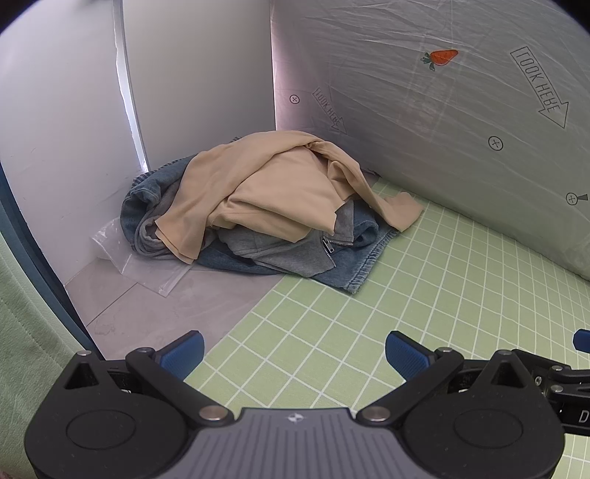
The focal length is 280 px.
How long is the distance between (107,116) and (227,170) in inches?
10.78

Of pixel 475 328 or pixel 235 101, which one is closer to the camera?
pixel 475 328

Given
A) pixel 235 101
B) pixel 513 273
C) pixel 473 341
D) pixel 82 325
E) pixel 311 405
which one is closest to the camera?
pixel 311 405

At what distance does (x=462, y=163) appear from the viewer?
440 mm

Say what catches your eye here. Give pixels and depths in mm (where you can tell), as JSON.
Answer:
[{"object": "green grid mat", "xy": [424, 294], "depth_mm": 381}, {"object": "clear plastic bag", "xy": [125, 254]}, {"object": "plastic-wrapped printed sheet", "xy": [460, 111], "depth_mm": 369}, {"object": "grey zip hoodie", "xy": [291, 250], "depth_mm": 415}]

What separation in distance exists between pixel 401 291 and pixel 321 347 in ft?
0.495

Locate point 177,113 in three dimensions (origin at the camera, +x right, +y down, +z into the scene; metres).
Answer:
(-0.246, -0.326, 0.475)

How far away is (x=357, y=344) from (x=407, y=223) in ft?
0.936

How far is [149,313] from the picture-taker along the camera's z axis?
0.372m

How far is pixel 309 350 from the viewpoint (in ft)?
1.062

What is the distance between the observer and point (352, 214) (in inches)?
17.37

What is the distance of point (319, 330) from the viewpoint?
0.345 m

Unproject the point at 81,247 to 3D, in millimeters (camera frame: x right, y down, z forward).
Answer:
(-434, -45, 438)

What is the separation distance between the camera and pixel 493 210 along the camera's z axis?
1.523 ft

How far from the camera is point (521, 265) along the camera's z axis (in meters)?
0.418

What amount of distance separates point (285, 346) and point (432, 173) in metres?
0.463

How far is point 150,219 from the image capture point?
450mm

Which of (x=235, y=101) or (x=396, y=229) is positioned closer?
(x=396, y=229)
